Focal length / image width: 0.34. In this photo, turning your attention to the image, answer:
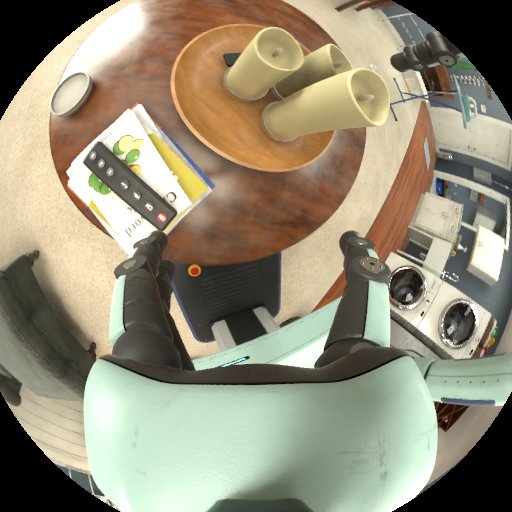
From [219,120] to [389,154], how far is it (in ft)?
6.353

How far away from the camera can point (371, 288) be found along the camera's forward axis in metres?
0.070

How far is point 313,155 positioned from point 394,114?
2071mm

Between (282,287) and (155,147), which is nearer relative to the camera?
(155,147)

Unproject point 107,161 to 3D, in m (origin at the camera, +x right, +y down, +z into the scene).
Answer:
(-0.227, -0.144, 0.169)

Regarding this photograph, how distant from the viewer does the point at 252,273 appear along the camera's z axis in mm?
742

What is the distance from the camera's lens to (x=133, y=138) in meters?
0.185

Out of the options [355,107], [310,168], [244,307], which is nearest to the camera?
[355,107]

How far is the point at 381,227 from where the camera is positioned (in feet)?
5.263

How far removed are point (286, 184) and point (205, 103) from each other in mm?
248

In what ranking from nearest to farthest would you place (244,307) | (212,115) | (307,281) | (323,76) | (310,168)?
(323,76) < (212,115) < (310,168) < (244,307) < (307,281)

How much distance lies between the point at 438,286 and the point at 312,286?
5.781 ft

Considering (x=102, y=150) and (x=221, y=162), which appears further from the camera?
(x=221, y=162)

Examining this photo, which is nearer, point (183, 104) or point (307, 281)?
point (183, 104)

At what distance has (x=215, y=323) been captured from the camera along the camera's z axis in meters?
0.741

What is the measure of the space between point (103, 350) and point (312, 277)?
1.754 m

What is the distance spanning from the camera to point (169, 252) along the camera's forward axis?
1.063ft

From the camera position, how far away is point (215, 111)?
0.238 m

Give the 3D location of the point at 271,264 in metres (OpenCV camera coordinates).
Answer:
(0.068, 0.037, 0.767)

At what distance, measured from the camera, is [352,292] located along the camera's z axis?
7.5cm

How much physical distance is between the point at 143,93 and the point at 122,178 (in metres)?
0.177

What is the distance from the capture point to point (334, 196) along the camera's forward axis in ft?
1.474

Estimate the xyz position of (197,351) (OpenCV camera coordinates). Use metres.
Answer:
(-0.455, 0.742, 1.165)
